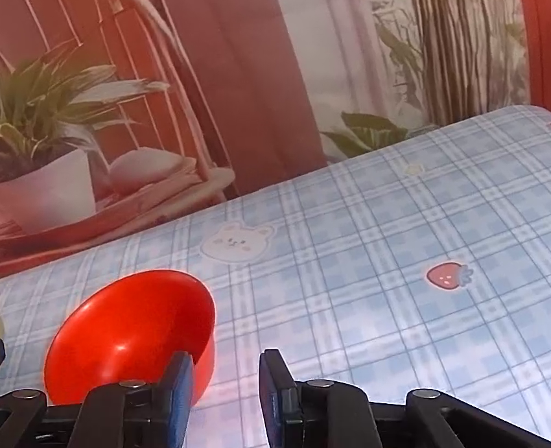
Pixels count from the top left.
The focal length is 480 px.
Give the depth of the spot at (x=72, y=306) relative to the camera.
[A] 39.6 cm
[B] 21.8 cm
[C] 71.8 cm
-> [A] 39.6 cm
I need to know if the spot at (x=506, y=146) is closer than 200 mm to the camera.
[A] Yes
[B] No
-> [B] No
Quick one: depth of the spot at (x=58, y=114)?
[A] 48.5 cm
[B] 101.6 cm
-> [A] 48.5 cm
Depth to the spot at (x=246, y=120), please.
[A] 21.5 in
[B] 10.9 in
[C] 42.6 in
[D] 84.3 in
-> [A] 21.5 in
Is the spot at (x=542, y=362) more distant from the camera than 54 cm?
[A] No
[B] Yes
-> [A] No
